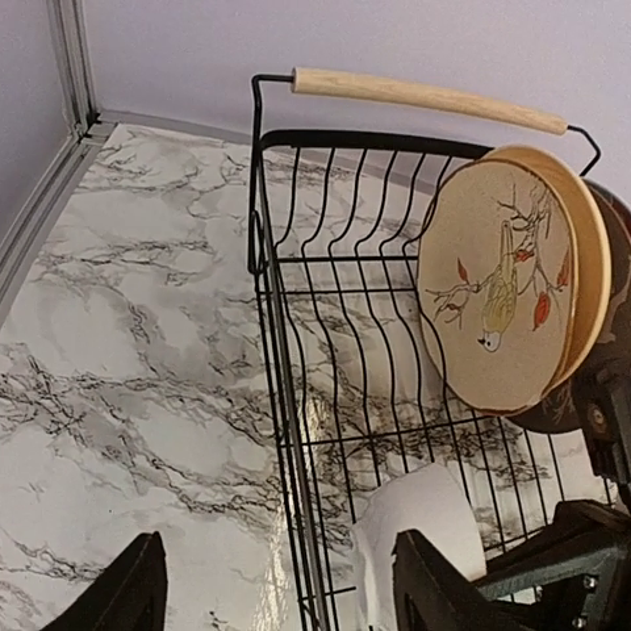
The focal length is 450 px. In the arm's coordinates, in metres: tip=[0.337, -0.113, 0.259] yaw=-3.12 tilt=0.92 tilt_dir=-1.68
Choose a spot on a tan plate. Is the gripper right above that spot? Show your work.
Tan plate: pixel (496, 272)
Going straight down, the gripper lands at: (225, 547)
Gap right in the image ≈ 0.195 m
Gap up in the image ≈ 0.187 m
Image right, in the arm's axes = (cos(yaw), sin(yaw)) = (cos(-3.12), sin(-3.12)) = (-1.000, -0.022)
Image up, in the arm's axes = (-sin(yaw), cos(yaw)) = (0.022, -1.000)
Move = gap right × image right + gap up × image up = 0.195 × (-1.000, -0.022) + 0.187 × (0.022, -1.000) = (-0.191, -0.191) m
Goal = tip + move = (0.337, -0.113) + (-0.191, -0.191) = (0.146, -0.304) m
Length of the move = √((-0.191)² + (-0.191)²) = 0.270 m
Lined up (within 0.02 m)? 0.270 ≥ 0.02, so no
